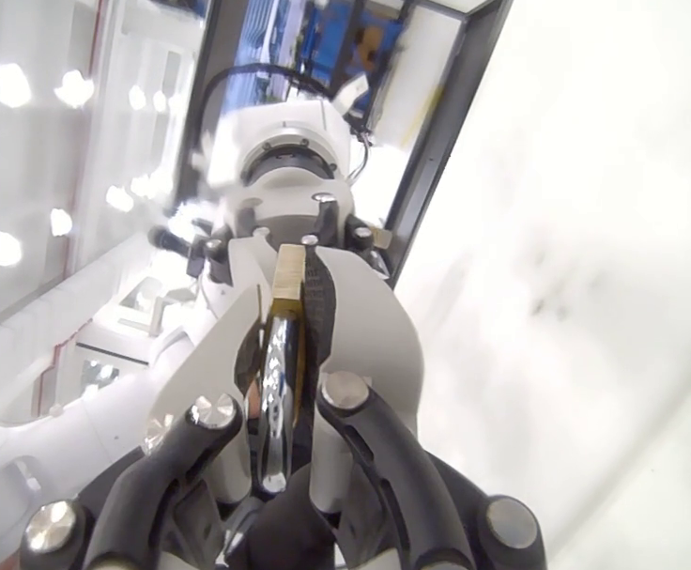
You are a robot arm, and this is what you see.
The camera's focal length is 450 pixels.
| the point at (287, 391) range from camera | 0.112 m |
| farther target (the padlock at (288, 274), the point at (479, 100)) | the point at (479, 100) |
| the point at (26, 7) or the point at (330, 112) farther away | the point at (26, 7) |
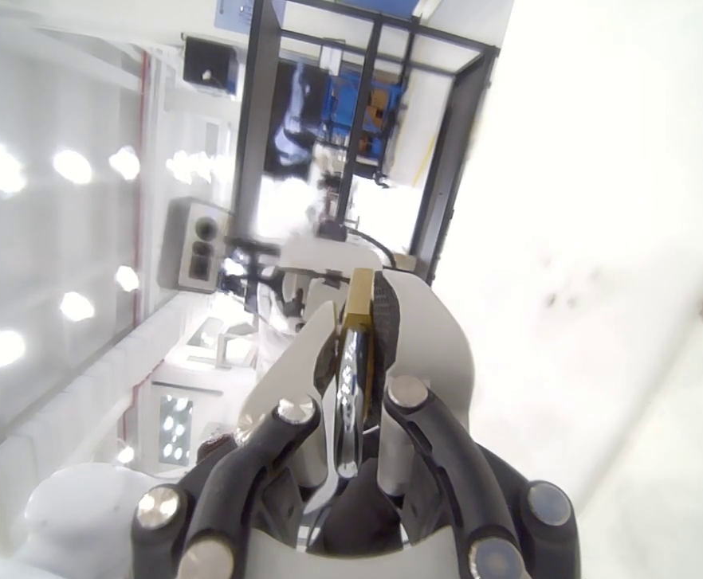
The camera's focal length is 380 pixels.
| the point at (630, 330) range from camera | 0.224 m |
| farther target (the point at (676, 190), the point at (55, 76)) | the point at (55, 76) |
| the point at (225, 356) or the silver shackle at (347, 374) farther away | the point at (225, 356) |
